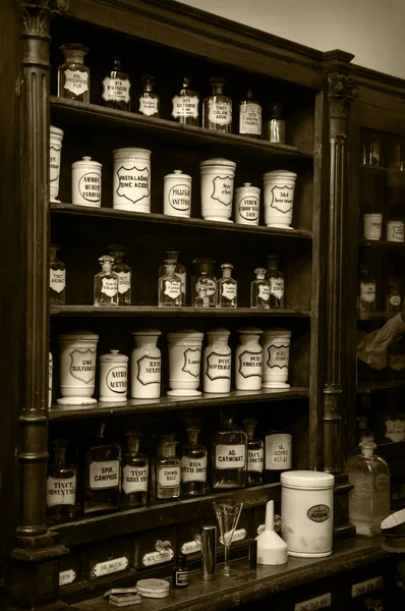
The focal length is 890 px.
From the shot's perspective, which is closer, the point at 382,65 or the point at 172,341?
the point at 172,341

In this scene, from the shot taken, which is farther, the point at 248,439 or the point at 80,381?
the point at 248,439

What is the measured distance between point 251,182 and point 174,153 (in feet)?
1.16

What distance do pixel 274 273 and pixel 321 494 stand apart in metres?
0.74

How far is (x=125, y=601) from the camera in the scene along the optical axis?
2.32 m

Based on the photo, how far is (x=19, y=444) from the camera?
219cm

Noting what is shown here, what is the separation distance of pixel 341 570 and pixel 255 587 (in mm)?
377

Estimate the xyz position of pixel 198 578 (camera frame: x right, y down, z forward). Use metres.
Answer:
(-0.01, 0.78, 2.56)

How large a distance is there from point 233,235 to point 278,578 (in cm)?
108

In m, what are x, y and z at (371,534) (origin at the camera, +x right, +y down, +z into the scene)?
(0.58, 0.78, 3.04)

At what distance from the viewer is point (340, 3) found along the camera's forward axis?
357cm

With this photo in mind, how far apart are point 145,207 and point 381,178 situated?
109 centimetres

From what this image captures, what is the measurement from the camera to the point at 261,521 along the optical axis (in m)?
2.97

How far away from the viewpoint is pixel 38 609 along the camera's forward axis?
2.17m

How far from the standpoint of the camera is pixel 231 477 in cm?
286

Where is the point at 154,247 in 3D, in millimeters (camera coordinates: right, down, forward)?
(-154, -183, 2846)

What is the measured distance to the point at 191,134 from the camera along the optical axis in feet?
8.63

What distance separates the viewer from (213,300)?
9.13 feet

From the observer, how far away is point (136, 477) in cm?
258

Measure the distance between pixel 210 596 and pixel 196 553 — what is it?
348 mm

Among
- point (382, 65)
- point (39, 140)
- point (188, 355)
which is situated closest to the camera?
point (39, 140)

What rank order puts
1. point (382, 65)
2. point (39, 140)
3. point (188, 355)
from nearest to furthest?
1. point (39, 140)
2. point (188, 355)
3. point (382, 65)

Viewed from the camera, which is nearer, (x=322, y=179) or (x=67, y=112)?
(x=67, y=112)
